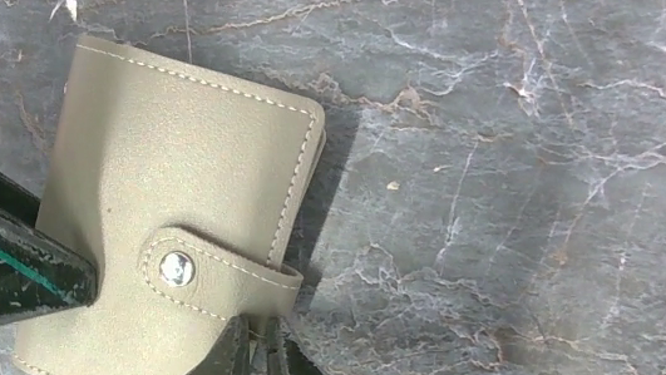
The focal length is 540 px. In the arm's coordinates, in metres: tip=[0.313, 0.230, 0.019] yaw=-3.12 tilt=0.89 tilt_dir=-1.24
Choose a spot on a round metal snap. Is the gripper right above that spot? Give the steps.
Round metal snap: pixel (176, 264)
Going straight down, the gripper lands at: (274, 319)
Gap right in the image ~ -0.021 m
Gap up in the image ~ 0.017 m
Image right, in the arm's axes = (cos(yaw), sin(yaw)) = (cos(-3.12), sin(-3.12)) = (-1.000, -0.022)
Image up, in the arm's axes = (-sin(yaw), cos(yaw)) = (0.022, -1.000)
Move = gap right * image right + gap up * image up = -0.021 * (-1.000, -0.022) + 0.017 * (0.022, -1.000) = (0.021, -0.017) m
New position = tip + move = (0.313, 0.230) + (0.021, -0.017) = (0.334, 0.213) m
Distance to move = sqrt(0.021**2 + (-0.017)**2) = 0.027 m
Lined up (within 0.02 m)? 0.027 >= 0.02, so no
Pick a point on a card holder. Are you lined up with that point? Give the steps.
Card holder: pixel (187, 149)
Going straight down, the gripper lands at: (274, 319)
Gap right in the image ~ -0.016 m
Gap up in the image ~ 0.047 m
Image right, in the arm's axes = (cos(yaw), sin(yaw)) = (cos(-3.12), sin(-3.12)) = (-1.000, -0.022)
Image up, in the arm's axes = (-sin(yaw), cos(yaw)) = (0.022, -1.000)
Move = gap right * image right + gap up * image up = -0.016 * (-1.000, -0.022) + 0.047 * (0.022, -1.000) = (0.017, -0.047) m
New position = tip + move = (0.313, 0.230) + (0.017, -0.047) = (0.330, 0.183) m
Distance to move = sqrt(0.017**2 + (-0.047)**2) = 0.050 m
Lined up (within 0.02 m)? 0.050 >= 0.02, so no
